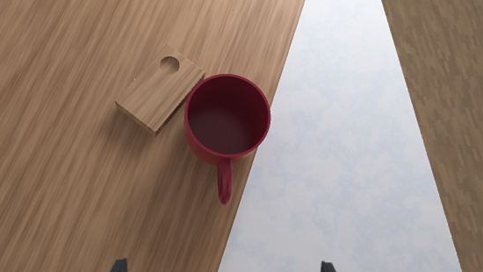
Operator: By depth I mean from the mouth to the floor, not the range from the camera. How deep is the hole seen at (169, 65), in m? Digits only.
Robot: 0.006
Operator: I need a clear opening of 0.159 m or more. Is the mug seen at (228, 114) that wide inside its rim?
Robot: No.
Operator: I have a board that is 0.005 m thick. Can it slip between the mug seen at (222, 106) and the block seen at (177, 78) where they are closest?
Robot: Yes.
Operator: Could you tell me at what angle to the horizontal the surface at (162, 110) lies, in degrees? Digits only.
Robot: 0
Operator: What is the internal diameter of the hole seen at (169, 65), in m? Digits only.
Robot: 0.022
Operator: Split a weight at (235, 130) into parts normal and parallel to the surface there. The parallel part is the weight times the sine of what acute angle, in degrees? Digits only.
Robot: 0
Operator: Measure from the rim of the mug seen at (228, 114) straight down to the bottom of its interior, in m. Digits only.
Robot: 0.064
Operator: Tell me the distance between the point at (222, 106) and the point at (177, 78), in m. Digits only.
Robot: 0.061
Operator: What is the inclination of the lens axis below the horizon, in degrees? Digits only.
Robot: 73
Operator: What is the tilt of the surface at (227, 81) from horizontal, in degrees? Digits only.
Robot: 89
